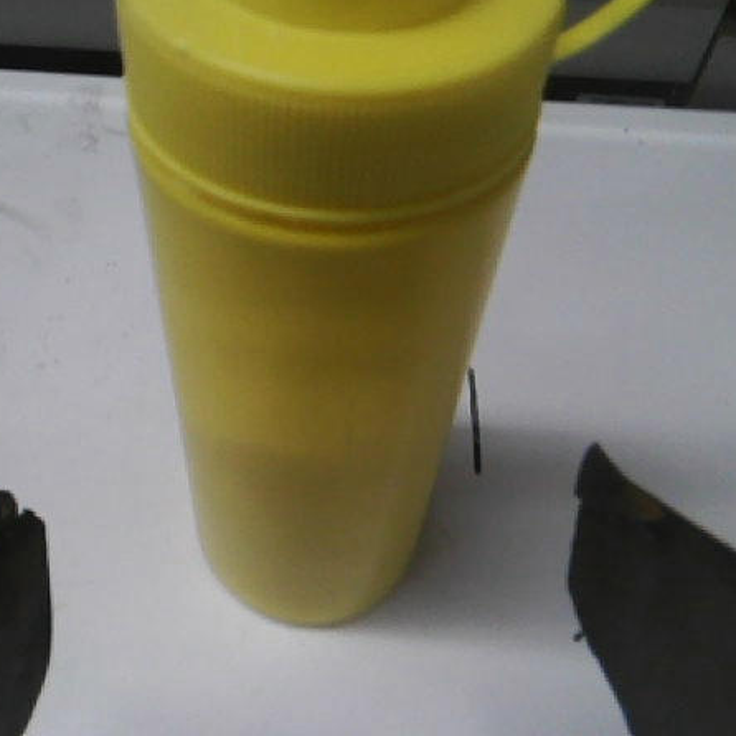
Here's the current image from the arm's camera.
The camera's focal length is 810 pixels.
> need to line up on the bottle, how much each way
right 0.2 cm, up 6.2 cm
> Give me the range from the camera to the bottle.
9.3 cm
